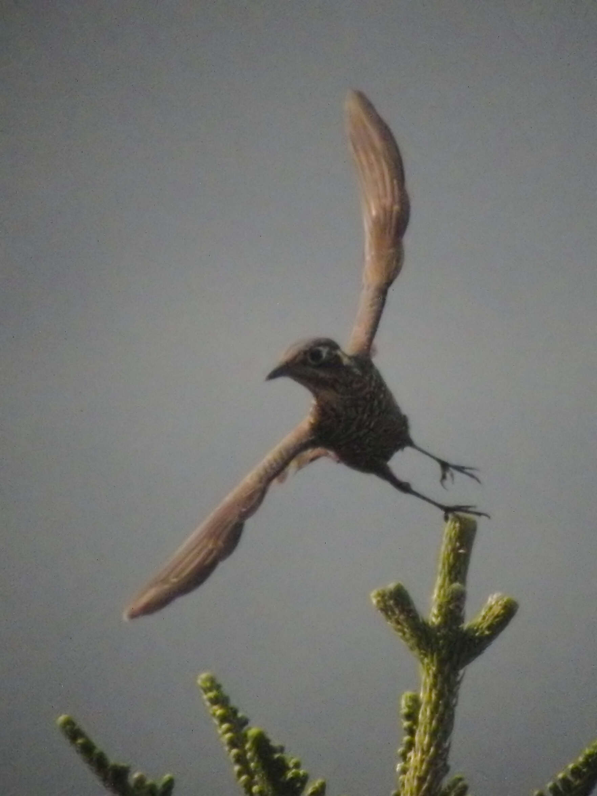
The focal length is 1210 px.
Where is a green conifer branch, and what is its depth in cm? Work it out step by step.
Pixel: (403, 618)
Edges: (384, 589), (427, 653)
Apparent size = sqrt((427 - 384)^2 + (653 - 589)^2) = 77 px
Physical size ≈ 4.4 cm
Distance from the camera = focal length * physical size / apparent size = 1210 * 4.4 / 77 = 69.1 cm
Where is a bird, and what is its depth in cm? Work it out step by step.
Pixel: (330, 381)
Edges: (151, 612), (394, 139)
Apparent size = sqrt((394 - 151)^2 + (612 - 139)^2) = 532 px
Physical size ≈ 30.2 cm
Distance from the camera = focal length * physical size / apparent size = 1210 * 30.2 / 532 = 68.7 cm
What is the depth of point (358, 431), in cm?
68.9
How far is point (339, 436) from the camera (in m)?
0.688
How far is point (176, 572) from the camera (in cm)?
61.6
